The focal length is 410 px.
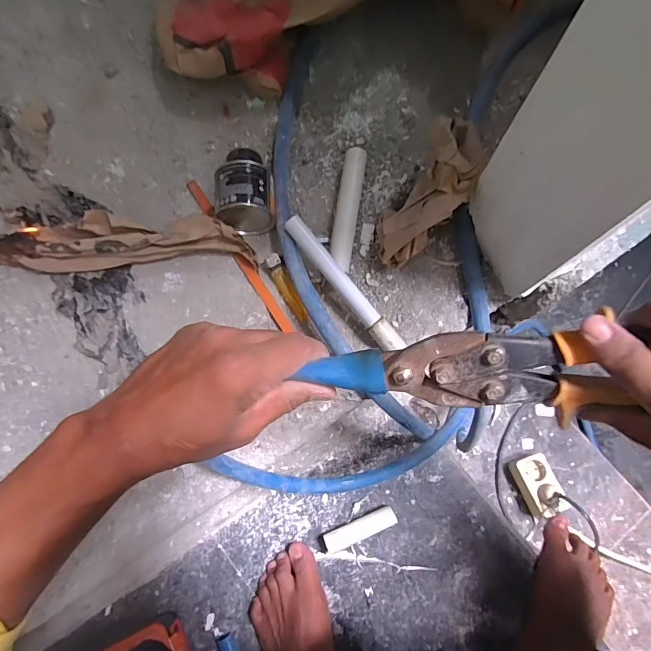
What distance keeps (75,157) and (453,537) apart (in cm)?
69.8

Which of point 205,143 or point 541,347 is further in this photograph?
point 205,143

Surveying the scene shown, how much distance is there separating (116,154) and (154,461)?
450mm

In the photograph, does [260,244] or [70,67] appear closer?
[260,244]

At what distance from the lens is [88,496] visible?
0.214 meters

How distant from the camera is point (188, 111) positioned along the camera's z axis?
0.548 metres

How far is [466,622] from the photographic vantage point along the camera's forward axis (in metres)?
0.515

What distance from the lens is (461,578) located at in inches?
20.81

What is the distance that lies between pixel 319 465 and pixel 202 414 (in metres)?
0.378

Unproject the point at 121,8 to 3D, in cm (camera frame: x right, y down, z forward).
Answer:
(-27.0, -41.3, 58.5)

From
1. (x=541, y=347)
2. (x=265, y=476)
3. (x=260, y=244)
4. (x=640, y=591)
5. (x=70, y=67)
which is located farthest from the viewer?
(x=640, y=591)

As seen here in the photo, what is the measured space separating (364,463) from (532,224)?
0.367 metres

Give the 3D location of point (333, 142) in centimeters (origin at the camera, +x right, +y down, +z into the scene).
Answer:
(0.9, -22.2, 53.2)

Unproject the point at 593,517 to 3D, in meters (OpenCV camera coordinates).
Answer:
(0.509, 0.370, 0.750)

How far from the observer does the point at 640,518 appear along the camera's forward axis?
2.438ft

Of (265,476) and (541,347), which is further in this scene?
(265,476)

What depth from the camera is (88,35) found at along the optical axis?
22.69 inches

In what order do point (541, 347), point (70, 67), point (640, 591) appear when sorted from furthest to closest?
point (640, 591)
point (70, 67)
point (541, 347)

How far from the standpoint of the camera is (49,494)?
207mm

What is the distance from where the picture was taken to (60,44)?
56.9 cm

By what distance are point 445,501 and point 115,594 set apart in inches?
18.14

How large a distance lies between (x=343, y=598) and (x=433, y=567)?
0.427 ft

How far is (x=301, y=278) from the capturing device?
1.486ft
